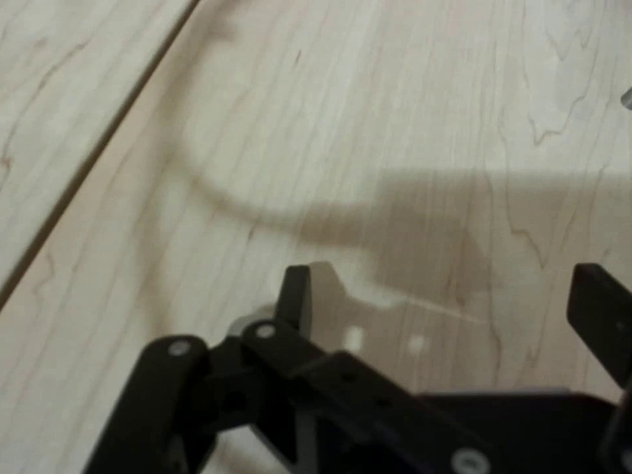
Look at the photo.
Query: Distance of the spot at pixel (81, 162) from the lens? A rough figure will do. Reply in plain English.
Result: The spot at pixel (81, 162) sits about 18 cm away.
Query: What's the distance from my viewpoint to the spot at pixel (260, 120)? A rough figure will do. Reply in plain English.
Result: That's 20 cm.
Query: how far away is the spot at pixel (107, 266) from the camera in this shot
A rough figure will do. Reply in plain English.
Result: Approximately 17 cm.
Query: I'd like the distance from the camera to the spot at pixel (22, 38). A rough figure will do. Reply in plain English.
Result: Roughly 20 cm from the viewpoint.
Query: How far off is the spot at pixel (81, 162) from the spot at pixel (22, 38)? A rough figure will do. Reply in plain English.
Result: It's about 6 cm.
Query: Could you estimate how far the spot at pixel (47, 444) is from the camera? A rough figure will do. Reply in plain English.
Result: The depth is 14 cm.
